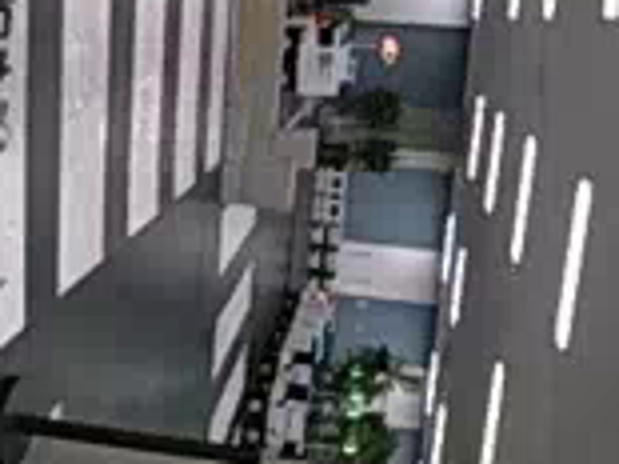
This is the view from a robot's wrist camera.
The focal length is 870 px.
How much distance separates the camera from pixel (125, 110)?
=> About 154.2 inches.
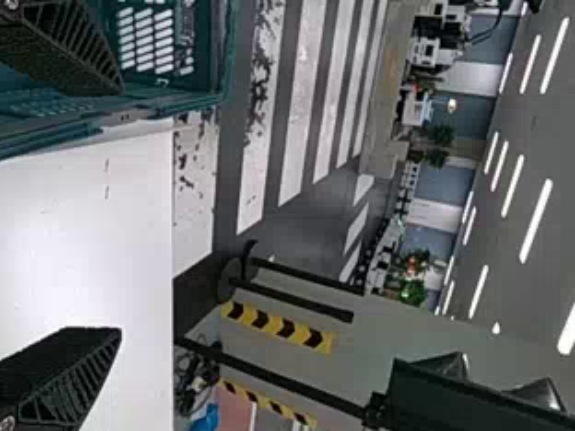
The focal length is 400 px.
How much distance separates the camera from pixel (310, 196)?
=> About 166.0 inches.
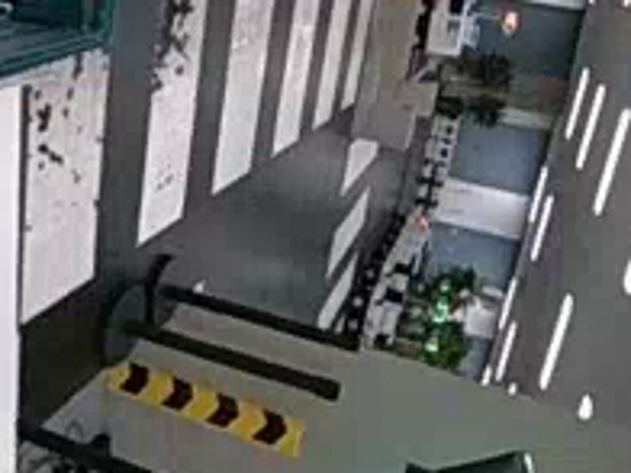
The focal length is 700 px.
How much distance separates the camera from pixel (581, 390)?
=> About 278.9 inches.
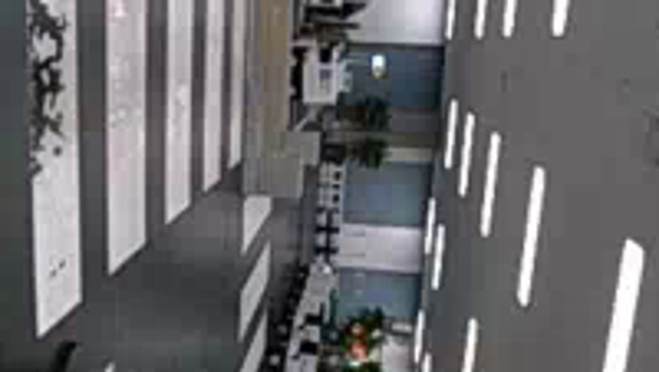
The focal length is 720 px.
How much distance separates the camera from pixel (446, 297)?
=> About 440.3 inches.
